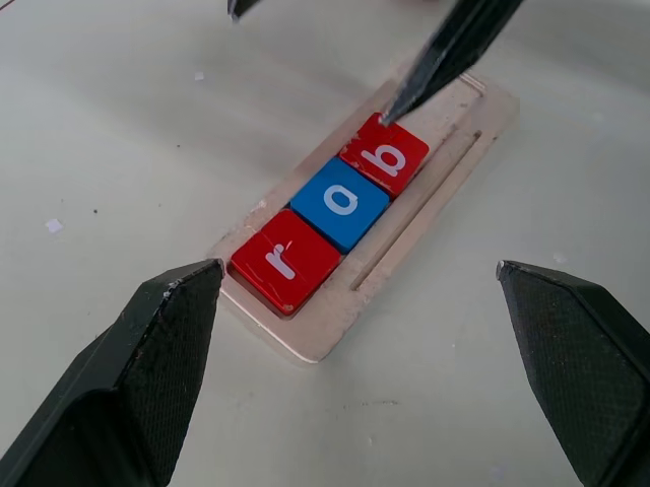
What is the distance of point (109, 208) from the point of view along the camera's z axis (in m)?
0.158

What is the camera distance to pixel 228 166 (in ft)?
0.562

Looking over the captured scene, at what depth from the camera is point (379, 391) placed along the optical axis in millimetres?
140

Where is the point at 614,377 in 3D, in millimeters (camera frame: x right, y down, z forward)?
(45, 21, 61)

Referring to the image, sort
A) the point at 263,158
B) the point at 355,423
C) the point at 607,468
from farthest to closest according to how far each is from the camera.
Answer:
the point at 263,158
the point at 355,423
the point at 607,468

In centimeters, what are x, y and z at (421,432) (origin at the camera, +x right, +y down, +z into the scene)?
(3.3, 6.5, 13.6)

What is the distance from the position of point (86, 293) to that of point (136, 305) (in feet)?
0.306

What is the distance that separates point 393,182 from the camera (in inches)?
6.65

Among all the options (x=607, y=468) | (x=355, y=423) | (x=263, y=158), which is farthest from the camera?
(x=263, y=158)

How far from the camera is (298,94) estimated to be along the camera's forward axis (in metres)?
0.190

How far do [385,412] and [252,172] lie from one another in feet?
0.355

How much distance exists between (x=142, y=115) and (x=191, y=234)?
2.47 inches

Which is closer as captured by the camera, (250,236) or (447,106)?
(250,236)

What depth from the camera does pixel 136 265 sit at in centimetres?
15.2

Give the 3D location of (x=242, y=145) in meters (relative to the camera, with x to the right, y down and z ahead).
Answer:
(-0.036, -0.044, 0.176)

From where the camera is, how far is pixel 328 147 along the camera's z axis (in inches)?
6.96

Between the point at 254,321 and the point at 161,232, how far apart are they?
53mm

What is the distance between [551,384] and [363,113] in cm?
14.4

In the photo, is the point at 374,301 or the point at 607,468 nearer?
the point at 607,468

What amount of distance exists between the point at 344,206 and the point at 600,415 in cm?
11.3

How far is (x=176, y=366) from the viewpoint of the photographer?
0.237 feet

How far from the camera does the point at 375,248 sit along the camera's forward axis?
15.8 cm

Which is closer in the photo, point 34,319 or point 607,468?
point 607,468
